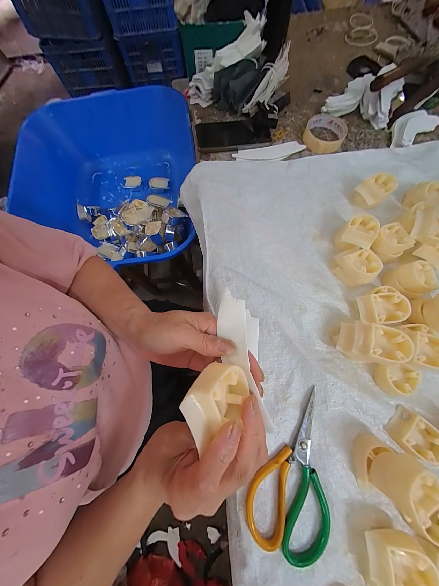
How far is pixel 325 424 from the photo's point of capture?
0.280 meters

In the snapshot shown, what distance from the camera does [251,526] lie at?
24.6 cm

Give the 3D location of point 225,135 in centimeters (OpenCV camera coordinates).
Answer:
(1.6, -39.5, 48.7)

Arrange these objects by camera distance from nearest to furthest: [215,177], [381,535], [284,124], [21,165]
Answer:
[381,535] < [215,177] < [284,124] < [21,165]

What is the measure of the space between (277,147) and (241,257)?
289 mm

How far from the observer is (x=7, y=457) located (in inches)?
5.71

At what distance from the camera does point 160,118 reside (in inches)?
25.28

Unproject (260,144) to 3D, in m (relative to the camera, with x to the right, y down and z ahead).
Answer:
(0.089, -0.325, 0.425)

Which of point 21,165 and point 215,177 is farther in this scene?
point 21,165

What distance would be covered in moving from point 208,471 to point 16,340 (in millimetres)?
175

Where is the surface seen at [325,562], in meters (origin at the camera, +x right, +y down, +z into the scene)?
(0.129, 0.328, 0.237)

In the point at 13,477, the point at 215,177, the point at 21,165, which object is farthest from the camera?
the point at 21,165

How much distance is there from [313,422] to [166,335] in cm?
25.9

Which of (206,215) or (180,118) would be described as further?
(180,118)

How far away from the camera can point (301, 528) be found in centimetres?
24.6

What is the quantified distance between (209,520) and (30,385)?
1.096 metres

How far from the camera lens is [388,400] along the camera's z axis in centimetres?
28.9

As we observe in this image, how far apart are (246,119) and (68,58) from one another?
1.643m

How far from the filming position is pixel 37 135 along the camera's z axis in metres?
0.601

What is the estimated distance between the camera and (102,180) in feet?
2.360

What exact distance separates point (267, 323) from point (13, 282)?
0.305 m

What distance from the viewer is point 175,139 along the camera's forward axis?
2.217 ft

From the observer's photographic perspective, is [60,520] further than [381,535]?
No
